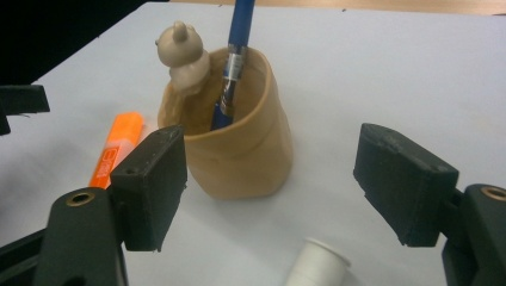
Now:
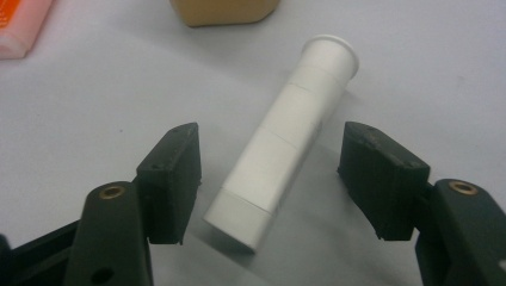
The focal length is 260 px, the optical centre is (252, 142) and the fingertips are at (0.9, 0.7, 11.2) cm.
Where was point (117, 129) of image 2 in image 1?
out of view
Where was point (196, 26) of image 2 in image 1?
[223, 199]
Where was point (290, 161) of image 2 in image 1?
out of view
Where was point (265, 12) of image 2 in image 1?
[275, 187]
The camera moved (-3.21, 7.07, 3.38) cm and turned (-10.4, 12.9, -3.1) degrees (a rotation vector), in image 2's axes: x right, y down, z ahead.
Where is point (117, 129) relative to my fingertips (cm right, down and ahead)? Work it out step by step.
Same point in image 1: out of view, so can't triangulate
Depth ≈ 11.8 cm
Right of the camera = (x − centre x) × depth ÷ focal length = (117 − 252) × 11.8 ÷ 260 = -6.1 cm
Down from the camera = (y − centre y) × depth ÷ focal length = (129 − 142) × 11.8 ÷ 260 = -0.6 cm
Offset = (right, down, depth) − fingertips = (-6.1, -0.6, 11.8) − (0.9, 0.7, 11.2) = (-7.0, -1.3, 0.6) cm
Between the fingers? no
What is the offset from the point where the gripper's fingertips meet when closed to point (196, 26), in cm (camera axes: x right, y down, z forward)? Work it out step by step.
Same point in image 1: (223, 199)
Lens distortion: small
Without the rotation = (223, 199) rotated by (10.4, -12.9, 3.1) degrees = (160, 149)
Parallax in y = 149 − 26 = 123 px
Pixels from centre = 149 − 142 = 7 px
Depth = (focal length × move down − pixels from centre × move ahead) ÷ parallax = (260 × 7.07 − 7 × 3.38) ÷ 123 = (1838.2 − 23.66) ÷ 123 = 1814.54 ÷ 123 = 14.8 cm
Right of the camera = (x − centre x) × depth ÷ focal length = (196 − 252) × 14.8 ÷ 260 = -3.2 cm
Down from the camera = (y − centre y) × depth ÷ focal length = (26 − 142) × 14.8 ÷ 260 = -6.6 cm
Offset = (right, down, depth) − fingertips = (-3.2, -6.6, 14.8) − (0.9, 0.7, 11.2) = (-4.1, -7.3, 3.6) cm
Between the fingers? no
